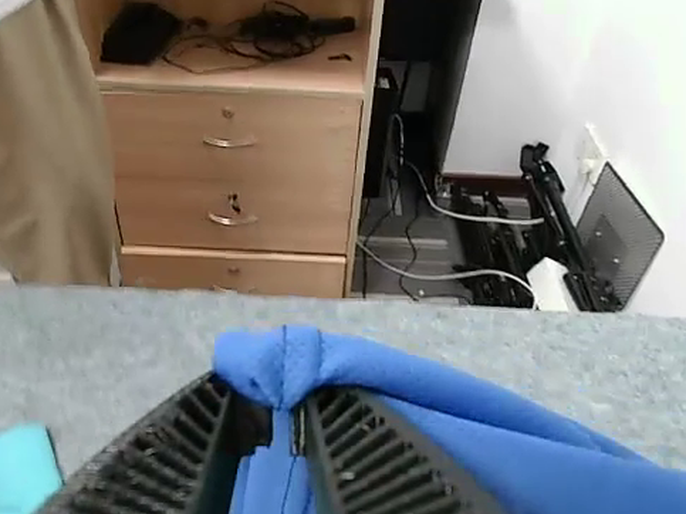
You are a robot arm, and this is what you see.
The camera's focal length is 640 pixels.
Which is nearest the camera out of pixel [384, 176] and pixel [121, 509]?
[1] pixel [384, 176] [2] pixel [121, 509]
2
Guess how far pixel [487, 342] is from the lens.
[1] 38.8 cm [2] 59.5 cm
2
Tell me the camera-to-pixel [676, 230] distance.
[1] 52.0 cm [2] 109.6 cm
2
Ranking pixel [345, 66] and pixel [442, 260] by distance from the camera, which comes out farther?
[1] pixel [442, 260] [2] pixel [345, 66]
1
